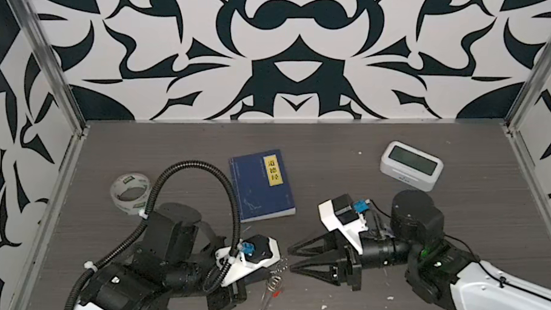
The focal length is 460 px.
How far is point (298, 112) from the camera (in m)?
1.246
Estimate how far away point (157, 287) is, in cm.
55.3
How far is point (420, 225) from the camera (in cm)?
61.9
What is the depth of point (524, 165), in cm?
119.7
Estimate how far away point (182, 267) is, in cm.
61.6
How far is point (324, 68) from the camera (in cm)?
114.4
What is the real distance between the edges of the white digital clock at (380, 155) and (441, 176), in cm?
14.6
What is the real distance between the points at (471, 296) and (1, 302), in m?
0.891
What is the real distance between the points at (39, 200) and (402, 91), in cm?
94.7
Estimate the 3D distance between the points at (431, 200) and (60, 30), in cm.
89.3
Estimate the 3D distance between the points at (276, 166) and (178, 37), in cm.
38.1
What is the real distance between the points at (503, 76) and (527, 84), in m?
0.071
